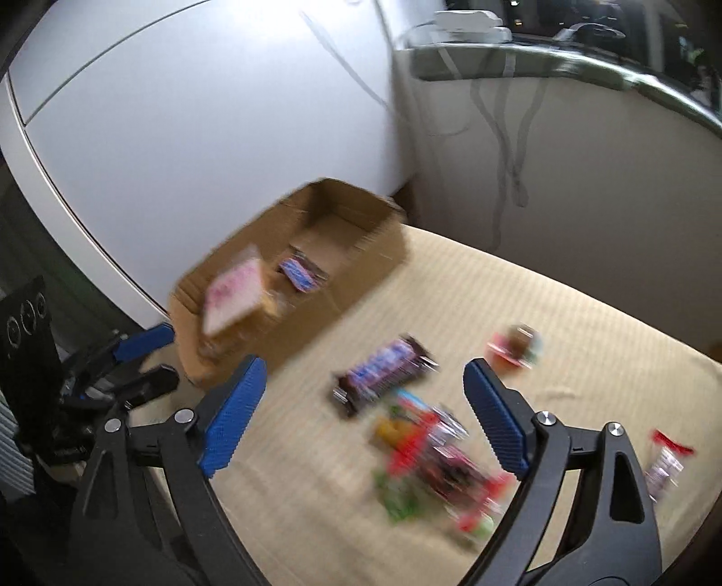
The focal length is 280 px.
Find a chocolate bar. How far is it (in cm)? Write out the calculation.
Location: (402, 361)
Endpoints: (370, 356), (390, 390)
Size in the image = sqrt((390 - 370)^2 + (390 - 356)^2) = 39 px
True size: about 3.2 cm
Distance from the camera = focal length * true size / size in the image = 280 * 3.2 / 39 = 23.0 cm
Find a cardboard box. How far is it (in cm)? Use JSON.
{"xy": [344, 228], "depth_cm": 35.9}
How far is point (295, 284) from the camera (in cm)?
29.3
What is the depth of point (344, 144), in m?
0.471
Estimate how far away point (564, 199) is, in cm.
41.5
